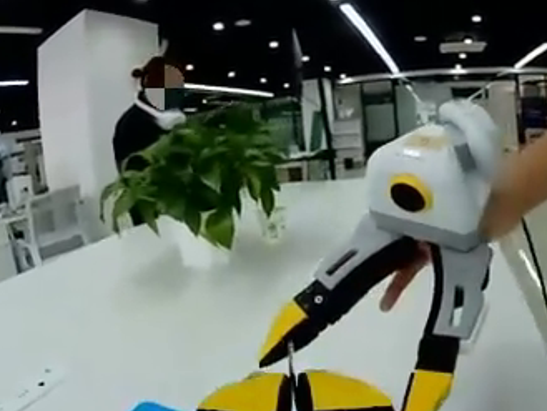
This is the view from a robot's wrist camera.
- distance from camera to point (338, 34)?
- 4.84m
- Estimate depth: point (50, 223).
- 2.23m
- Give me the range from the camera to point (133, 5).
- 3.14m
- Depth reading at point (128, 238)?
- 1.09m
